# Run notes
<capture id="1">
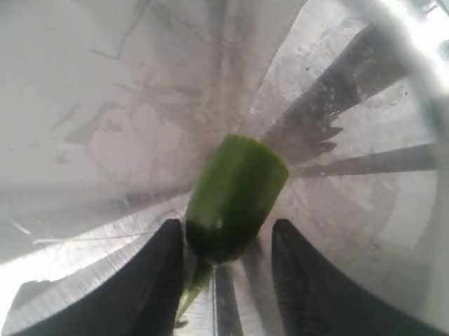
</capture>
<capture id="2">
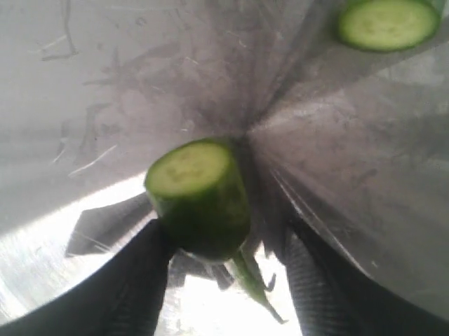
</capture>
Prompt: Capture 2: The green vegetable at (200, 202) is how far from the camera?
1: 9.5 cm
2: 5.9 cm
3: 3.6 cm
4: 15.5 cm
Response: 1: 9.5 cm

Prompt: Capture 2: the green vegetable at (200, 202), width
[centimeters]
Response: 2.6 cm

